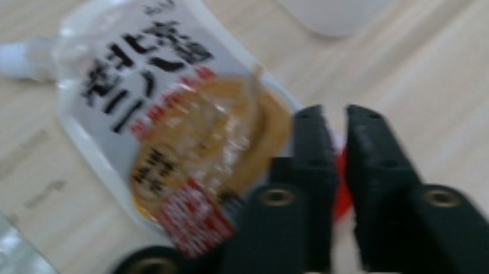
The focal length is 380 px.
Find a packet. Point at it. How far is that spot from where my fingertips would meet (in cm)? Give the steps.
Where the fingertips would meet: pixel (334, 138), depth ≈ 11.4 cm
Packet: pixel (175, 110), depth ≈ 16.5 cm
Ahead = object depth − fingertip depth = 16.5 − 11.4 = 5.1 cm
Right of the fingertips ≈ -6.5 cm
Down from the fingertips ≈ -0.9 cm
Straight-line distance = √(ahead² + right² + down²) = √(5.1² + (-6.5)² + (-0.9)²) = 8.3 cm
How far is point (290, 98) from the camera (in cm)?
18.7
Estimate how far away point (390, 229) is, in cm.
7.4
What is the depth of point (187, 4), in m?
0.20
